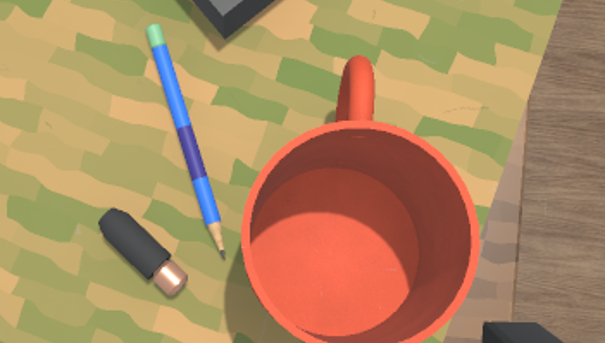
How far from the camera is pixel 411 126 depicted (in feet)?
1.410

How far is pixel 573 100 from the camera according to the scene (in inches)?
50.94

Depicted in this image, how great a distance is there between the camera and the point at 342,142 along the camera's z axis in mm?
351

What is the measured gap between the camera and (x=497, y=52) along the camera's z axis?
17.24 inches

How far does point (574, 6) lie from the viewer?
1315 millimetres

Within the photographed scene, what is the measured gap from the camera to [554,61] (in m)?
1.301

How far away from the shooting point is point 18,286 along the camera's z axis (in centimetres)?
40.7

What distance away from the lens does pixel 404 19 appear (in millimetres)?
438

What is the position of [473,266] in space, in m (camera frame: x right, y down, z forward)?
(0.061, 0.034, 0.318)

